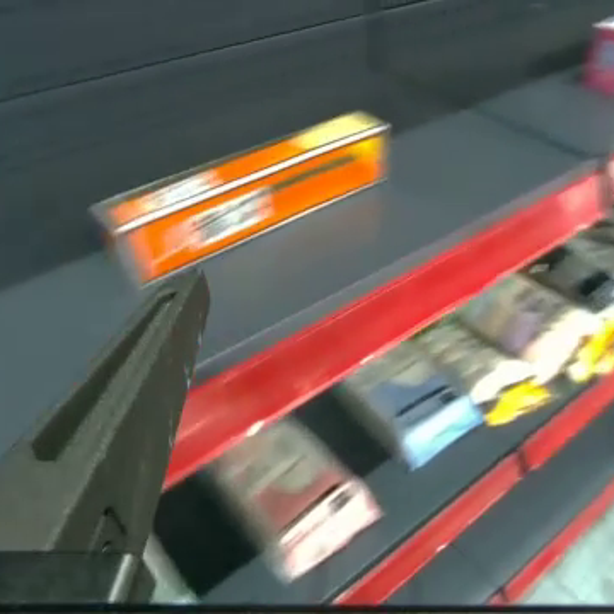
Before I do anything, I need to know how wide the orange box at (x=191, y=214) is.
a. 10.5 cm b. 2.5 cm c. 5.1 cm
c.
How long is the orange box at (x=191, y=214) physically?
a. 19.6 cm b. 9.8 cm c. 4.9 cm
a.
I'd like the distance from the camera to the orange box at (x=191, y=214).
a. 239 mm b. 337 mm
b.
